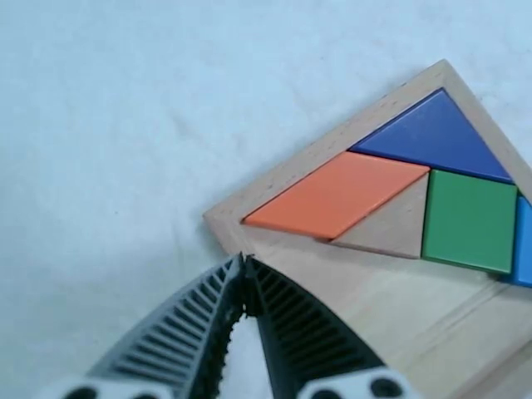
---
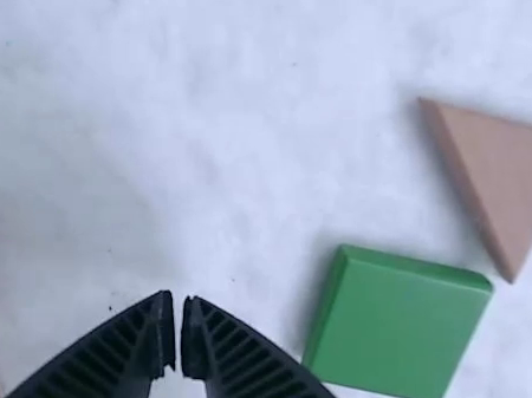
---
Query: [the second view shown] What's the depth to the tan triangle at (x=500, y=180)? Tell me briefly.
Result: The tan triangle at (x=500, y=180) sits 11.6 cm from the camera.
